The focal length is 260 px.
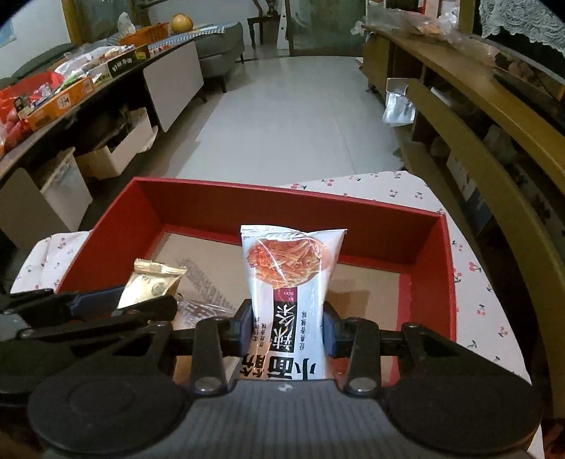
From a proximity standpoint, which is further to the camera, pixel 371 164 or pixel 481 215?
pixel 371 164

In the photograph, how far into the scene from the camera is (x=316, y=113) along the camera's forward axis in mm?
1056

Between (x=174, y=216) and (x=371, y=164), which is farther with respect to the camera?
(x=371, y=164)

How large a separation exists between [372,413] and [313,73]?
73.52 inches

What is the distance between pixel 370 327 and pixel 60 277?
0.352 meters

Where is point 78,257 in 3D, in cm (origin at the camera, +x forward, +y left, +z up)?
(17.5, 17.7, -1.0)

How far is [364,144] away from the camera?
0.872 meters

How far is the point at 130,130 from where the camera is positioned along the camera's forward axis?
668 mm

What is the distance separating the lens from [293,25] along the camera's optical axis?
180.7 cm

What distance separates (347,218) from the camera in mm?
199

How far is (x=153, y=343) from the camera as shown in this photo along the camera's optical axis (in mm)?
70

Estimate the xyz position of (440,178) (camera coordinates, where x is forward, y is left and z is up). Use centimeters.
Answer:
(53.1, -36.8, 15.7)

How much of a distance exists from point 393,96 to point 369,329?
87.0 cm

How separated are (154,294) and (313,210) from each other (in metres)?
0.134

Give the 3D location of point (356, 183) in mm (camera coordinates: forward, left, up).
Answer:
(301, -85, 74)

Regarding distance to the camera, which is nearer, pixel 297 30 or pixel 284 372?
pixel 284 372

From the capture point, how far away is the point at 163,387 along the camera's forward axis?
50 millimetres

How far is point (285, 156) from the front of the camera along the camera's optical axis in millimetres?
851

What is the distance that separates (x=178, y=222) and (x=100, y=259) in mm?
96

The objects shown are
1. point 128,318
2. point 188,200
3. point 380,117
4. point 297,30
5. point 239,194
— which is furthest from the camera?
point 297,30

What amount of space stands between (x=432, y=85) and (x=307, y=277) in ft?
1.990

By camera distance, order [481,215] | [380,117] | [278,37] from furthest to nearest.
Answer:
[278,37] > [380,117] > [481,215]

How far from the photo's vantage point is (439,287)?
0.495 feet
